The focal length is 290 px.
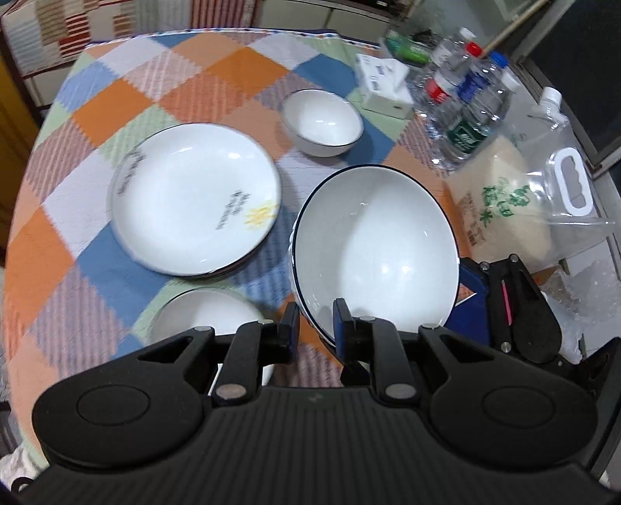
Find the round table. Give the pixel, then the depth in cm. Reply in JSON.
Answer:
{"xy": [77, 163], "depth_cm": 31.4}

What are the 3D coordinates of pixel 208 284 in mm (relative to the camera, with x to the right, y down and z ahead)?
(-122, 51, 316)

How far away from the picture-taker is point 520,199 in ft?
1.107

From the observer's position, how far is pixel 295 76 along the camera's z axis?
50.0cm

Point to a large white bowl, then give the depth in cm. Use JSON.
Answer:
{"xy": [372, 249], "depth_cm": 18.7}

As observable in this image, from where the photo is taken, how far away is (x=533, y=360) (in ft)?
0.438

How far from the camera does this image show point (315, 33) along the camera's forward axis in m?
0.593

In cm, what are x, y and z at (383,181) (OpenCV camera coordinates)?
(4.3, -3.7, 17.5)

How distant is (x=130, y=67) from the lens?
405 mm

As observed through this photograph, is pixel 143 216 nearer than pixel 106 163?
Yes

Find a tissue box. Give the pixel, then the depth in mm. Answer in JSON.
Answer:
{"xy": [384, 88], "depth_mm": 476}

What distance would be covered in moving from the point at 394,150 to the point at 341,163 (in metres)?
0.121

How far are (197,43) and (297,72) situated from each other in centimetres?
23.2

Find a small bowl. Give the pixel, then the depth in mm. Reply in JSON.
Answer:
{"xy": [322, 122], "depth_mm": 434}

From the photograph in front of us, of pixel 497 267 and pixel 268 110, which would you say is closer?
pixel 497 267

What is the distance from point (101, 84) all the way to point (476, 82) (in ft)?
2.214

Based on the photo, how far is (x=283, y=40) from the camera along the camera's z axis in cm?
54.3

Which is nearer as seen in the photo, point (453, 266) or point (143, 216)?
point (453, 266)

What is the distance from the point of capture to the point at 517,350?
142mm

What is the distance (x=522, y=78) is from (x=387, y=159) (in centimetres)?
72.9

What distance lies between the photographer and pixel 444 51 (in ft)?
1.489
